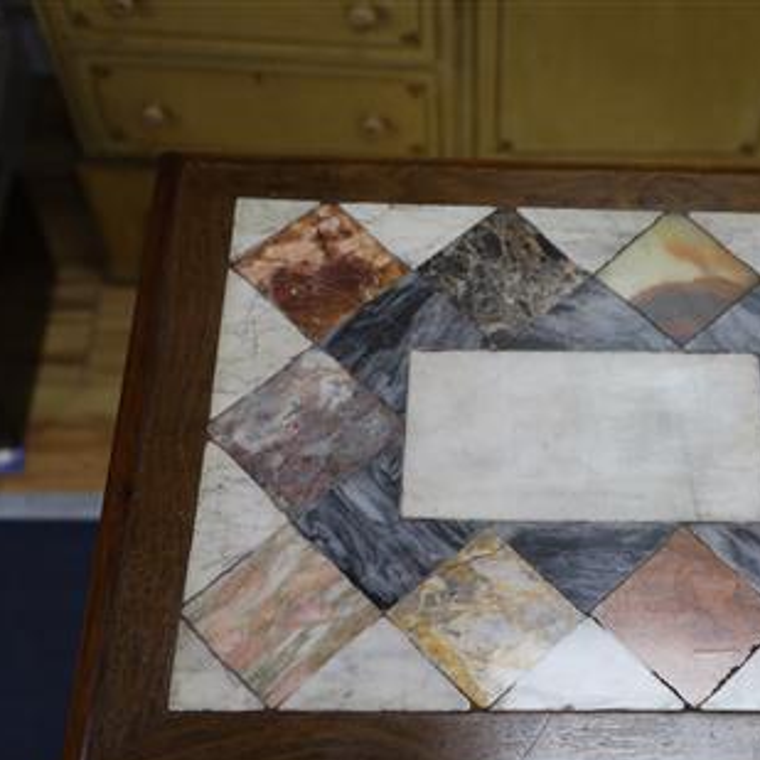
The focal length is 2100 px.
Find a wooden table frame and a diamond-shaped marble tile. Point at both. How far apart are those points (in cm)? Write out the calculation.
Wooden table frame: pixel (559, 748), depth ≈ 128.8 cm
Diamond-shaped marble tile: pixel (279, 616), depth ≈ 132.1 cm
Difference in the image plane ≈ 19.3 cm
Depth difference = 132.1 - 128.8 = 3.3 cm
Straight-line distance = sqrt(difference in the image plane^2 + depth difference^2) = sqrt(19.3^2 + 3.3^2) = 19.6 cm
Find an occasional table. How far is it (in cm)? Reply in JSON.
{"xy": [574, 512], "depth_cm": 137.6}
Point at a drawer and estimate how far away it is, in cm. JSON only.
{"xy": [257, 109], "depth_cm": 179.9}
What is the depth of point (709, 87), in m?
1.79
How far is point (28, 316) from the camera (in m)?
1.89
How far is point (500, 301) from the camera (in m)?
1.46
